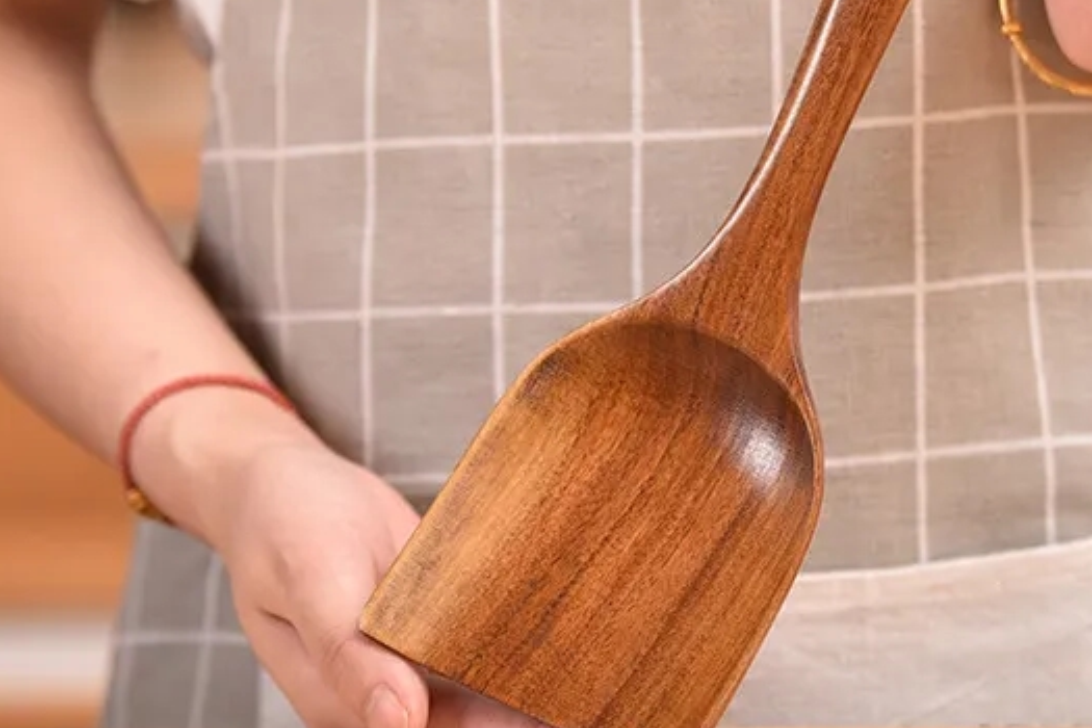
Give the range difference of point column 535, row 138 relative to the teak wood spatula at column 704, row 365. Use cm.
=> 12.5
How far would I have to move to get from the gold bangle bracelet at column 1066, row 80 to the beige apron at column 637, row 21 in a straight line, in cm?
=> 11.6
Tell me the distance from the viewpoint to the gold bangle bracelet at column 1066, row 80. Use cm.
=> 86.5
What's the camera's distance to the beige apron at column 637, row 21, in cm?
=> 88.4
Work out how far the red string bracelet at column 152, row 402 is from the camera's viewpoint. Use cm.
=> 86.9
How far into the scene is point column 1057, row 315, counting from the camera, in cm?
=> 88.7
